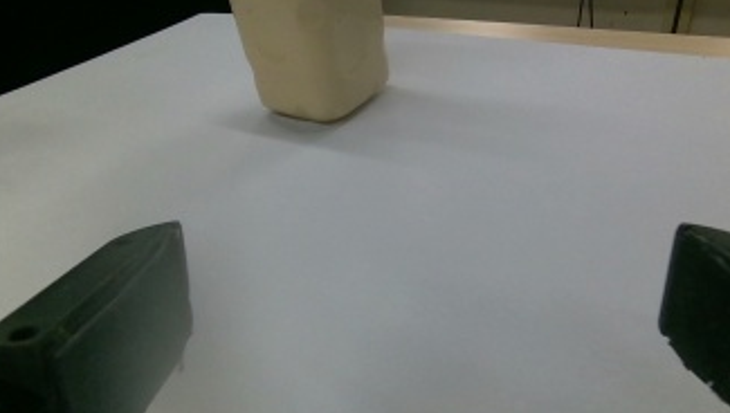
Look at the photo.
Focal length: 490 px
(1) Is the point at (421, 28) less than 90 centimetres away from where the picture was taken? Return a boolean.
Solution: true
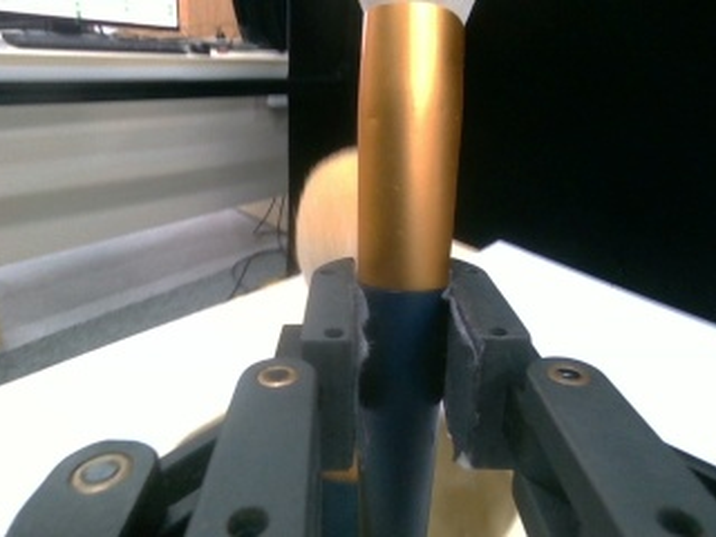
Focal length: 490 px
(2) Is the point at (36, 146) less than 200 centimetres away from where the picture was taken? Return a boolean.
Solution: true
